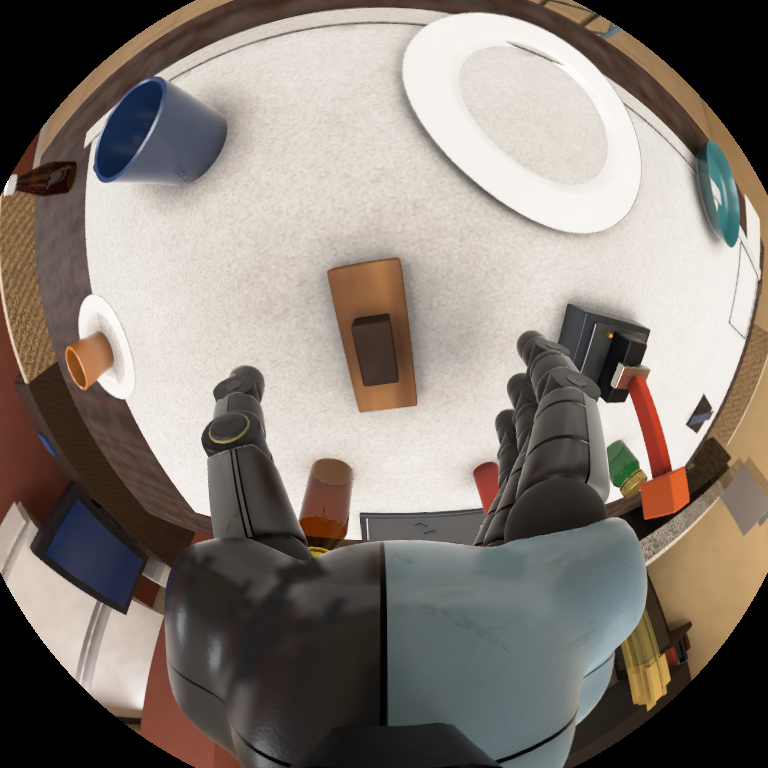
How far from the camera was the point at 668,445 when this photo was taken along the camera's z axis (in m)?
0.331

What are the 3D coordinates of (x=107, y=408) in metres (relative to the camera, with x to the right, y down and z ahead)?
(-0.513, 0.045, 0.277)

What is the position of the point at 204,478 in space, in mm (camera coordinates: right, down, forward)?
(-295, 156, 333)

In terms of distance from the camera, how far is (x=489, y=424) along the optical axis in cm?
27.0

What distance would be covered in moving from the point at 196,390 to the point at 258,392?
17.8 centimetres

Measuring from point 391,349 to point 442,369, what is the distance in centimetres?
7.3

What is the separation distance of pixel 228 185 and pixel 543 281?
289 mm

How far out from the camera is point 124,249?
15.4 centimetres

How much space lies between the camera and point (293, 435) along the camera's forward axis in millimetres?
277

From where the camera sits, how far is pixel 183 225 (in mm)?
156

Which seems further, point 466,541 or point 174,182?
point 466,541

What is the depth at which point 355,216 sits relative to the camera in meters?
0.168

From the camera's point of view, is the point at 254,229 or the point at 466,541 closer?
the point at 254,229

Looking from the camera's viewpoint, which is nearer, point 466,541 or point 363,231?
point 363,231

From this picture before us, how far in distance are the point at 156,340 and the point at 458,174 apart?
34.6cm

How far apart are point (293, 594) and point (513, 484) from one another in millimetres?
86

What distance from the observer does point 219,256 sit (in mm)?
176

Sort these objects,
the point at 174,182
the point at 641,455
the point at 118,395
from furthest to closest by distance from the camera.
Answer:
the point at 641,455 → the point at 118,395 → the point at 174,182

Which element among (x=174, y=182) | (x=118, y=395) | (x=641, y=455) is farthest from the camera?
(x=641, y=455)

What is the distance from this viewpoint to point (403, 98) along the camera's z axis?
112 mm

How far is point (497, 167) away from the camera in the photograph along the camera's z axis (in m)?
0.136

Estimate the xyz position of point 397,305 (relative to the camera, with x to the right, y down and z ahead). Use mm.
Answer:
(10, -59, 187)

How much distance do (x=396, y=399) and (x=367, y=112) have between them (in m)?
0.251
